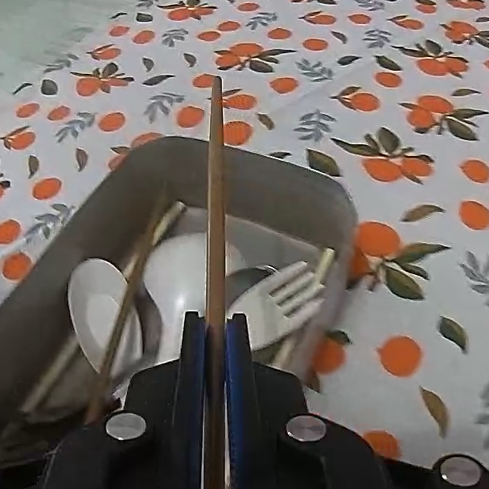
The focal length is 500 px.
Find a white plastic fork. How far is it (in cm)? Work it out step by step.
Position in the image: (277, 303)
Edges: (262, 280), (295, 329)
Apparent size = √((295 − 262)² + (329 − 280)²) = 59 px
True size ≈ 2.6 cm
Depth = focal length × true size / apparent size = 500 × 2.6 / 59 = 22.0 cm
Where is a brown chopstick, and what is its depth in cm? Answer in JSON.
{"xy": [215, 299], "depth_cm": 13.2}
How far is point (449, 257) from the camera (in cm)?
24.8
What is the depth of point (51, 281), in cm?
22.5
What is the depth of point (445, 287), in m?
0.237
